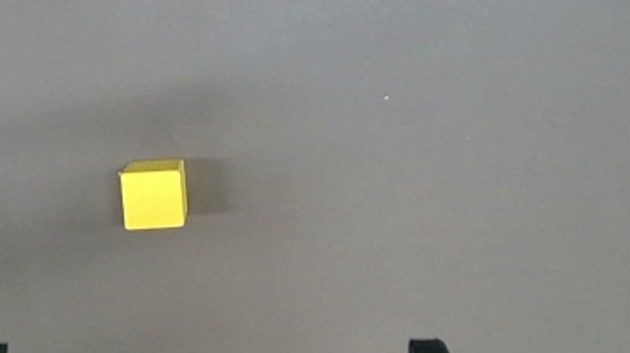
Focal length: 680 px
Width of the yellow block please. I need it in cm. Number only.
5.3
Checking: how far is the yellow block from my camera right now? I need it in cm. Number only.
56.4
